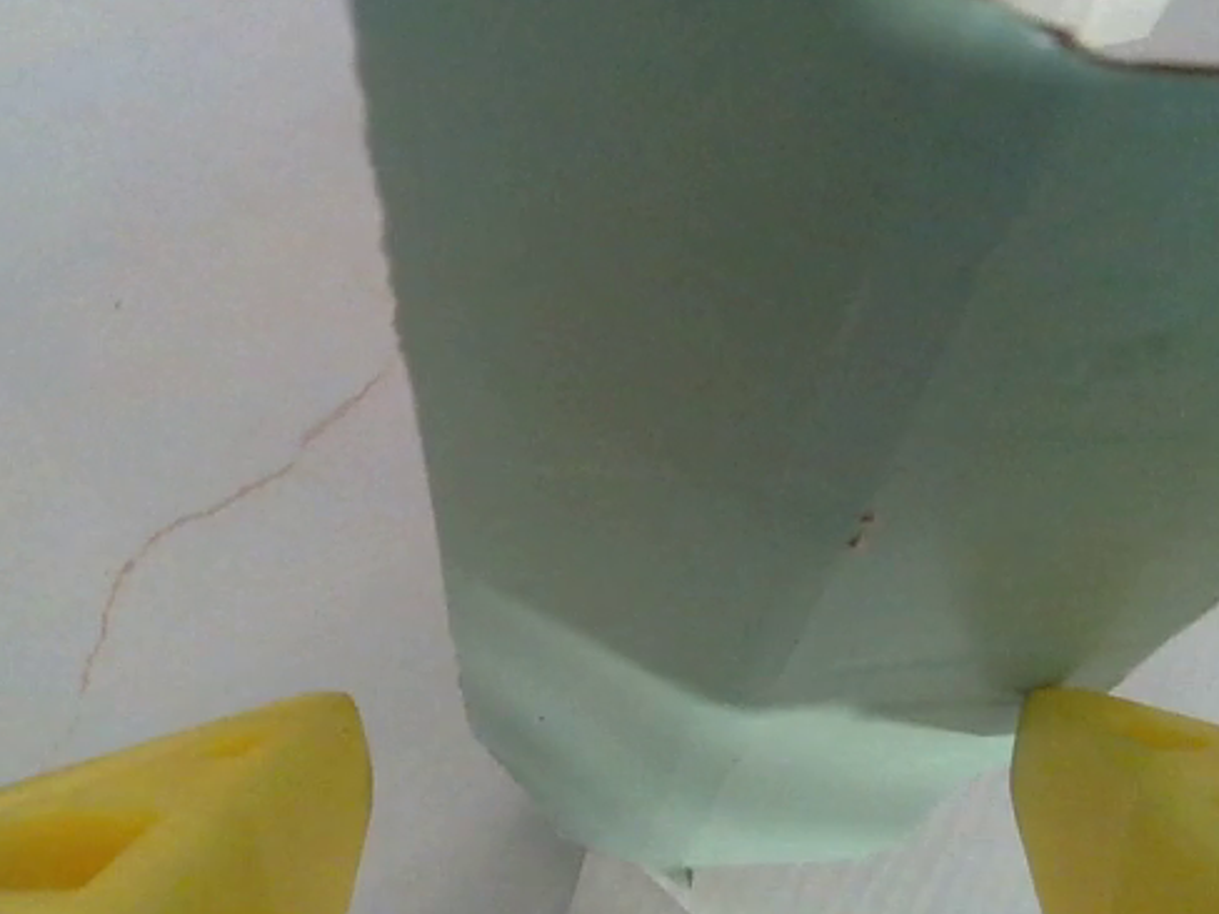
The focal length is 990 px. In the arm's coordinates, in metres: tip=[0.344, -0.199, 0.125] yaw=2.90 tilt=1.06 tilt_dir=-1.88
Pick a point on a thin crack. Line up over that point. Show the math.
Thin crack: at (343, 408)
Spot straight below the gripper: (690, 745)
Gap right in the image ≈ -0.069 m
Gap up in the image ≈ 0.100 m
Image right, in the arm's axes = (cos(yaw), sin(yaw)) = (cos(2.90), sin(2.90)) = (-0.971, 0.239)
Image up, in the arm's axes = (-sin(yaw), cos(yaw)) = (-0.239, -0.971)
Move = gap right × image right + gap up × image up = -0.069 × (-0.971, 0.239) + 0.100 × (-0.239, -0.971) = (0.043, -0.114) m
Goal = tip + move = (0.344, -0.199) + (0.043, -0.114) = (0.387, -0.313) m
Distance to move = √(0.043² + (-0.114)²) = 0.122 m
Lined up before the move (within 0.02 m)? 0.122 ≥ 0.02, so no
